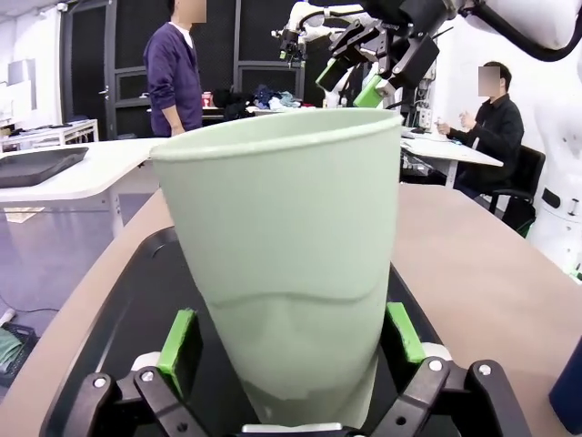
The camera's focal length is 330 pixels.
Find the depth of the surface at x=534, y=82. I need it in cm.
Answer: Looks like 225.0 cm.
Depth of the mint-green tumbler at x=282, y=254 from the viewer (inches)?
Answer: The mint-green tumbler at x=282, y=254 sits about 3.2 in away.
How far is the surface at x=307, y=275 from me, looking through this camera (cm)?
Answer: About 8.6 cm.
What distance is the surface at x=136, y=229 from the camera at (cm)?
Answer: The surface at x=136, y=229 sits about 40.3 cm away.
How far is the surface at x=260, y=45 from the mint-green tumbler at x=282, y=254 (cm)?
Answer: roughly 449.7 cm
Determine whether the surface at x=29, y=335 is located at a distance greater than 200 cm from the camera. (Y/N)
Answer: N.
